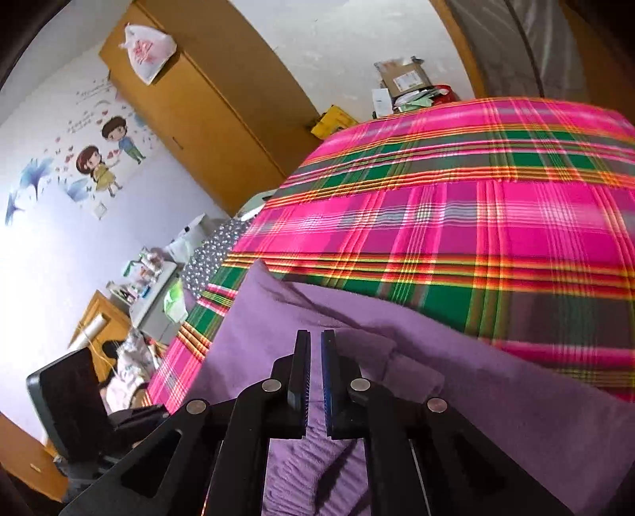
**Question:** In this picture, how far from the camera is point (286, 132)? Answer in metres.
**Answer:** 1.145 m

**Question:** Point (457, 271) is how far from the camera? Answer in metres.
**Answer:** 0.143 m

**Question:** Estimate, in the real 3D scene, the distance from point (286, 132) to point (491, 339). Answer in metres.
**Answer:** 1.324 m

